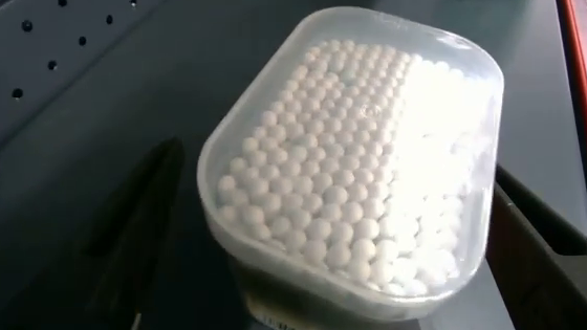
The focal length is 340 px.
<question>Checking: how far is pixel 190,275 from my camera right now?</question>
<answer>The depth is 139 millimetres.</answer>
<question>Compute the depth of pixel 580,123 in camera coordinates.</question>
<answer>Pixel 580,123 sits about 200 millimetres away.</answer>
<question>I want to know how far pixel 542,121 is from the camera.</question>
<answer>Close to 192 millimetres.</answer>
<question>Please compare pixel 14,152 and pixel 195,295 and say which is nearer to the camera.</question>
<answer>It looks like pixel 195,295 is nearer.</answer>
